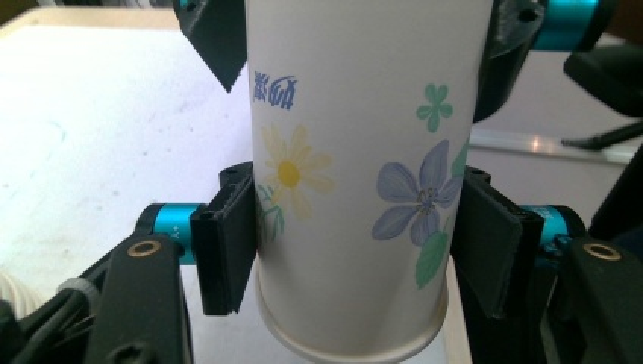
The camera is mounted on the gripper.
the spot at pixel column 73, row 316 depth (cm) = 6
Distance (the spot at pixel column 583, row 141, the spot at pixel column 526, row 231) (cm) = 128
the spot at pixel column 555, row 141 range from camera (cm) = 109
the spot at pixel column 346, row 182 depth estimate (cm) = 7
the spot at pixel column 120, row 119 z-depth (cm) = 30
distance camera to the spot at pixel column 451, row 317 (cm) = 18
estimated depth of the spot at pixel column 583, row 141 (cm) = 105
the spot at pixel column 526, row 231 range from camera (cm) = 7
